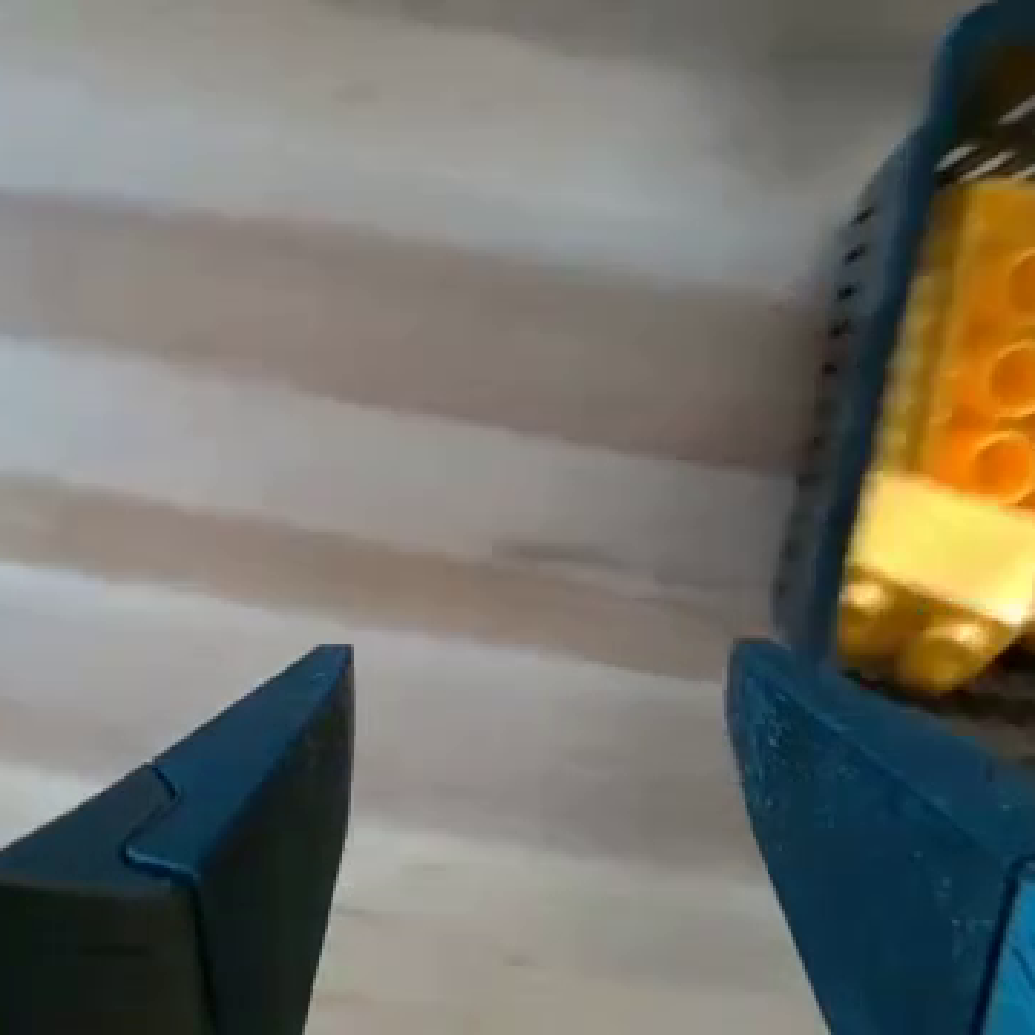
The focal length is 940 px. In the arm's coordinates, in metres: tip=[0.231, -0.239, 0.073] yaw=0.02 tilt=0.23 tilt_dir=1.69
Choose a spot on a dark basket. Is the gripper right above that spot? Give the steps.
Dark basket: at (878, 375)
Where the gripper would land: (522, 559)
Offset right in the picture ≈ 0.049 m
Offset up in the picture ≈ 0.036 m
Picture right, in the arm's axes = (cos(yaw), sin(yaw)) = (cos(0.02), sin(0.02)) = (1.000, 0.020)
Picture up, in the arm's axes = (-sin(yaw), cos(yaw)) = (-0.020, 1.000)
Move = offset right × picture right + offset up × picture up = 0.049 × (1.000, 0.020) + 0.036 × (-0.020, 1.000) = (0.048, 0.037) m
Target = tip + move = (0.231, -0.239) + (0.048, 0.037) = (0.279, -0.202) m
Distance to move = √(0.048² + 0.037²) = 0.061 m
Lined up (within 0.02 m)? 0.061 ≥ 0.02, so no
